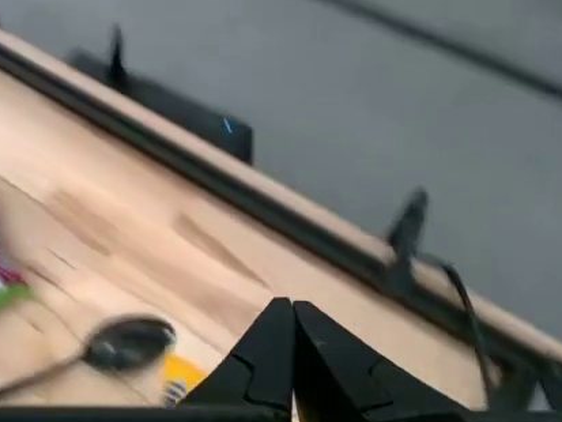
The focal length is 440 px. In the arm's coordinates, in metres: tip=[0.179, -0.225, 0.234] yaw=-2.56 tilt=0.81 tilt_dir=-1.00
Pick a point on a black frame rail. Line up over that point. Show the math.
Black frame rail: at (531, 370)
Going straight down, the gripper lands at: (262, 412)
Offset right in the picture ~ 0.206 m
Offset up in the picture ~ 0.029 m
Picture right, in the arm's axes = (cos(yaw), sin(yaw)) = (cos(-2.56), sin(-2.56)) = (-0.836, -0.549)
Picture up, in the arm's axes = (-sin(yaw), cos(yaw)) = (0.549, -0.836)
Move = offset right * picture right + offset up * picture up = 0.206 * (-0.836, -0.549) + 0.029 * (0.549, -0.836) = (-0.156, -0.137) m
New position = tip + move = (0.179, -0.225) + (-0.156, -0.137) = (0.023, -0.362) m
Distance to move = sqrt((-0.156)**2 + (-0.137)**2) = 0.208 m
Lined up already (within 0.02 m)? 0.208 >= 0.02, so no
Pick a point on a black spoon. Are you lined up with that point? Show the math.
Black spoon: at (132, 338)
Going straight down, the gripper lands at: (262, 412)
Offset right in the picture ~ -0.101 m
Offset up in the picture ~ 0.053 m
Picture right, in the arm's axes = (cos(yaw), sin(yaw)) = (cos(-2.56), sin(-2.56)) = (-0.836, -0.549)
Picture up, in the arm's axes = (-sin(yaw), cos(yaw)) = (0.549, -0.836)
Move = offset right * picture right + offset up * picture up = -0.101 * (-0.836, -0.549) + 0.053 * (0.549, -0.836) = (0.114, 0.011) m
New position = tip + move = (0.179, -0.225) + (0.114, 0.011) = (0.293, -0.214) m
Distance to move = sqrt(0.114**2 + 0.011**2) = 0.115 m
Lined up (within 0.02 m)? 0.115 >= 0.02, so no
